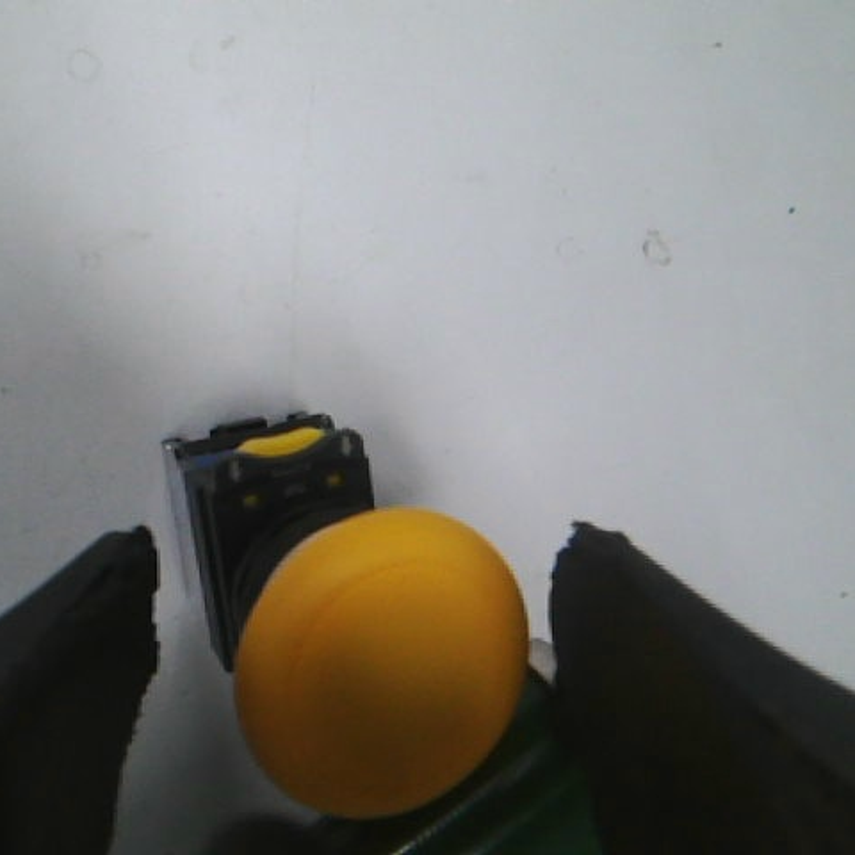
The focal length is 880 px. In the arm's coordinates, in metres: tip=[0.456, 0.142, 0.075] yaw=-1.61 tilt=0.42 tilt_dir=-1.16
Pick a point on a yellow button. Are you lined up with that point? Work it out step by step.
Yellow button: pixel (382, 659)
Spot straight below the gripper: (358, 641)
Error right in the image ≈ -0.002 m
Error up in the image ≈ 0.003 m
Image right, in the arm's axes = (cos(yaw), sin(yaw)) = (cos(-1.61), sin(-1.61)) = (-0.039, -0.999)
Image up, in the arm's axes = (-sin(yaw), cos(yaw)) = (0.999, -0.039)
Move = error right · image right + error up · image up = -0.002 · (-0.039, -0.999) + 0.003 · (0.999, -0.039) = (0.003, 0.002) m
Goal = tip + move = (0.456, 0.142) + (0.003, 0.002) = (0.459, 0.144) m
Length of the move = √(0.003² + 0.002²) = 0.004 m
Lined up (within 0.02 m)? 0.004 < 0.02, so yes
